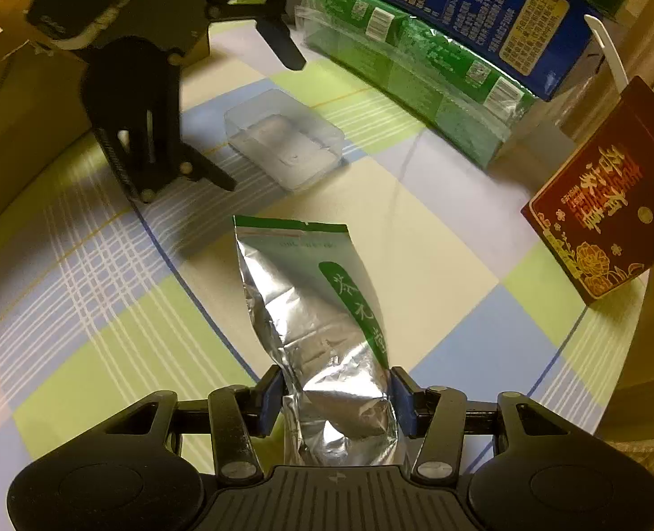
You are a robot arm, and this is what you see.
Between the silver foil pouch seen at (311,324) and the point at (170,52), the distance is 155 millimetres.
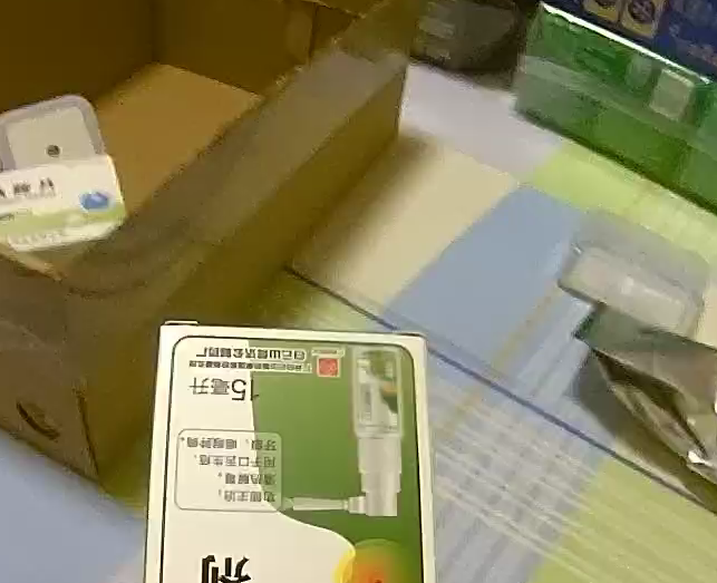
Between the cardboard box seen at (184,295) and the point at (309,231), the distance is 139 millimetres.
